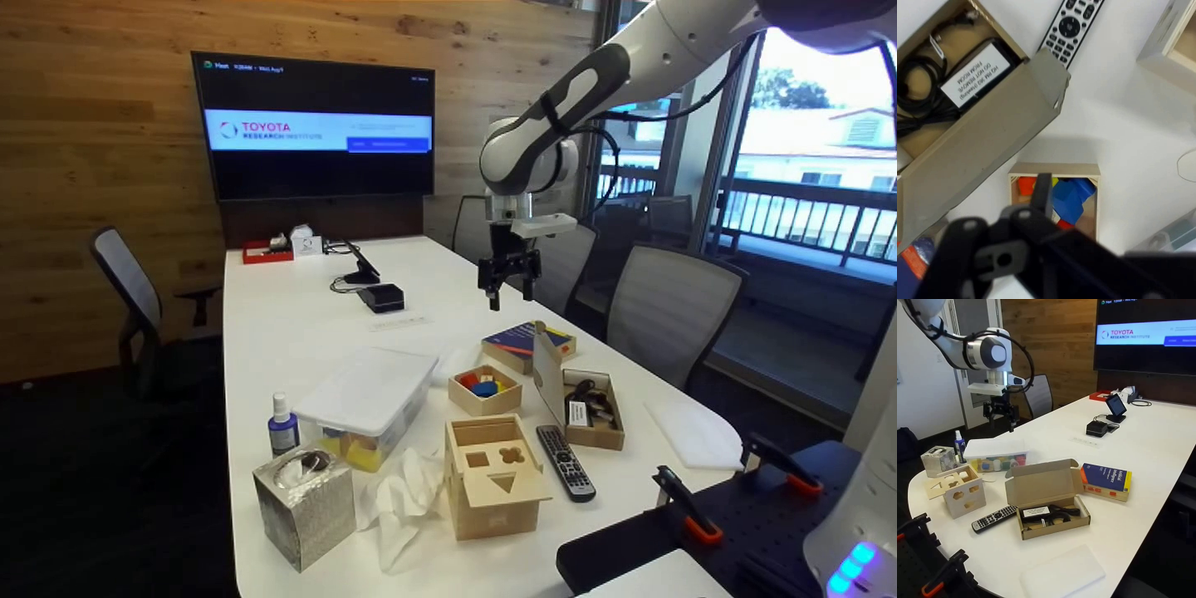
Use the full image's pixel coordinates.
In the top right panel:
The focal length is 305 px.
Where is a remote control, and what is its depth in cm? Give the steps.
Location: (1069, 27)
Opposite edges: (1054, 17), (1086, 34)
Apparent span = sqrt((1086 - 1054)^2 + (34 - 17)^2) = 36 px
True span: about 5.2 cm
Depth = focal length * true span / apparent span = 305 * 5.2 / 36 = 44.1 cm
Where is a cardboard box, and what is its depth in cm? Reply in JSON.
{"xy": [974, 154], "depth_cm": 34.3}
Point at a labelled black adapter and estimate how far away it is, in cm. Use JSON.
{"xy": [975, 74], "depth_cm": 41.9}
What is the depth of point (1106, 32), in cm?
44.8
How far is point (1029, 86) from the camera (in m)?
0.36
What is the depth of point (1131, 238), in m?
0.52
